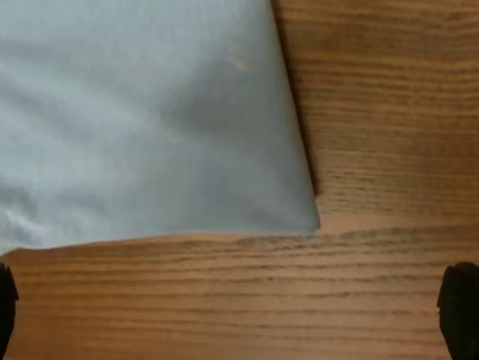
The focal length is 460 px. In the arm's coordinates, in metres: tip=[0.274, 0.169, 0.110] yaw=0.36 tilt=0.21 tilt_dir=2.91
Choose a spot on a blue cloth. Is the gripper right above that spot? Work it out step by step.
Blue cloth: at (38, 104)
Spot straight below the gripper: (272, 124)
Offset right in the image ≈ -0.102 m
Offset up in the image ≈ 0.006 m
Image right, in the arm's axes = (cos(yaw), sin(yaw)) = (cos(0.36), sin(0.36)) = (0.936, 0.352)
Image up, in the arm's axes = (-sin(yaw), cos(yaw)) = (-0.352, 0.936)
Move = offset right * image right + offset up * image up = -0.102 * (0.936, 0.352) + 0.006 * (-0.352, 0.936) = (-0.098, -0.030) m
Goal = tip + move = (0.274, 0.169) + (-0.098, -0.030) = (0.176, 0.139) m
Length of the move = sqrt((-0.098)^2 + (-0.030)^2) = 0.102 m
Lined up (within 0.02 m)? 0.102 >= 0.02, so no
